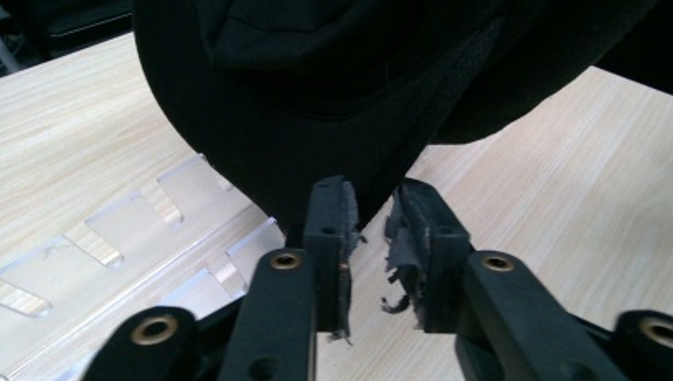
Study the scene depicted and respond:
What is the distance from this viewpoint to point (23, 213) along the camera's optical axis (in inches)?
10.48

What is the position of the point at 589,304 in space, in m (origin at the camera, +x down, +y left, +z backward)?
(0.073, -0.162, -0.225)

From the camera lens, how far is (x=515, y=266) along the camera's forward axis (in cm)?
7.0

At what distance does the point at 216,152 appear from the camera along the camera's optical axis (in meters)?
0.20

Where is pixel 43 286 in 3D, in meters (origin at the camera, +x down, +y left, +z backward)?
(0.047, 0.145, -0.178)

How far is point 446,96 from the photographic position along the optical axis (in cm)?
10.9

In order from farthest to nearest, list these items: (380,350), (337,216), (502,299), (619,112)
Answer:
(619,112)
(380,350)
(337,216)
(502,299)

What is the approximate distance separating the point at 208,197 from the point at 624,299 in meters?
0.28

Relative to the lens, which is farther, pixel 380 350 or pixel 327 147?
pixel 380 350

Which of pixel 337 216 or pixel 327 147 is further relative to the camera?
pixel 327 147

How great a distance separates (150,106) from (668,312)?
0.44 meters

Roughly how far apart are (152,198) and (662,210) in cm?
36.5

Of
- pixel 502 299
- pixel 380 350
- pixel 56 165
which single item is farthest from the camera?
pixel 56 165

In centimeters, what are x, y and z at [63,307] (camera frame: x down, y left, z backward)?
(6.4, 14.8, -19.5)

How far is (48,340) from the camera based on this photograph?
0.667 feet

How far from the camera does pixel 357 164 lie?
12.5 cm

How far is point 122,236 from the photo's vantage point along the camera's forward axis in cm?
19.7

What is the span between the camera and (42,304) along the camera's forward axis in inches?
7.26

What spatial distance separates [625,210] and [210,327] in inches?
12.80

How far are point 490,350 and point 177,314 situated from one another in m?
0.06

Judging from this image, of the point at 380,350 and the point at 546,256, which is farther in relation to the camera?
the point at 546,256

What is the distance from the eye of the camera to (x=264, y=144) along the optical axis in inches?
7.00

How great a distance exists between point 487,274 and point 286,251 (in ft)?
0.13
